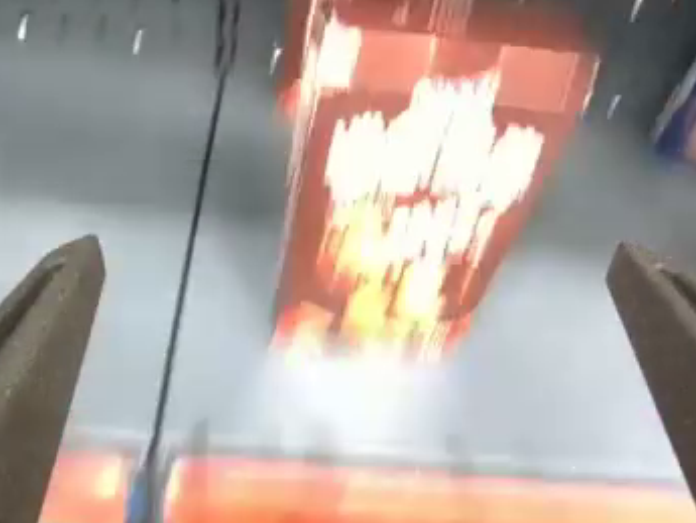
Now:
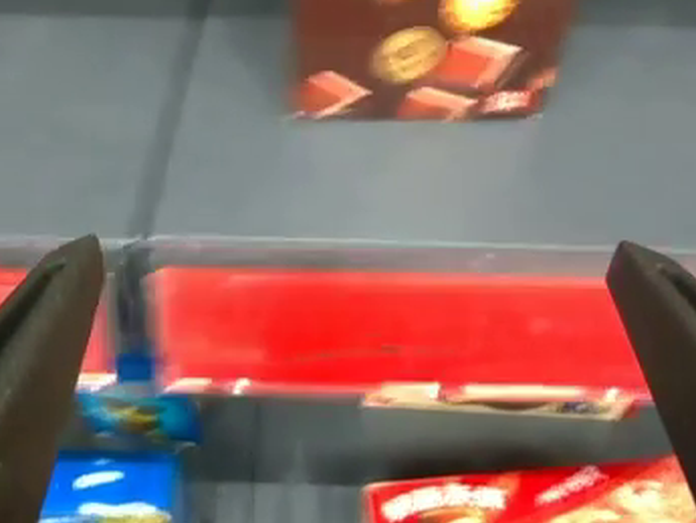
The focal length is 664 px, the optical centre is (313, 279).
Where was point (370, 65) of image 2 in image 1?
[340, 309]
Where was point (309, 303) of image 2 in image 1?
[285, 504]
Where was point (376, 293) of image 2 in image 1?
[335, 500]
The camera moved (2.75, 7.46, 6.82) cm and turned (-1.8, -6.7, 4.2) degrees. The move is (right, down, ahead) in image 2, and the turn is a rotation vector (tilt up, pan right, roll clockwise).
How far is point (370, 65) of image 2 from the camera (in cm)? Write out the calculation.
Match in image 1: (340, 309)
Lens distortion: small
Corrected for the turn = (340, 309) rotated by (1.8, 6.7, -4.2) degrees = (420, 283)
Parallax in y = 283 - 65 = 218 px
Pixels from centre = 283 - 279 = 4 px
Depth = (focal length * move down - pixels from centre * move ahead) / parallax = (664 * 7.46 - 4 * 6.82) / 218 = (4953.44 - 27.28) / 218 = 4926.16 / 218 = 22.6 cm
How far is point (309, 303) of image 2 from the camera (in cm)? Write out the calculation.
Match in image 1: (285, 504)
Lens distortion: small
Corrected for the turn = (285, 504) rotated by (1.8, 6.7, -4.2) degrees = (378, 480)
Parallax in y = 480 - 303 = 177 px
Pixels from centre = 480 - 279 = 201 px
Depth = (focal length * move down - pixels from centre * move ahead) / parallax = (664 * 7.46 - 201 * 6.82) / 177 = (4953.44 - 1370.82) / 177 = 3582.62 / 177 = 20.2 cm
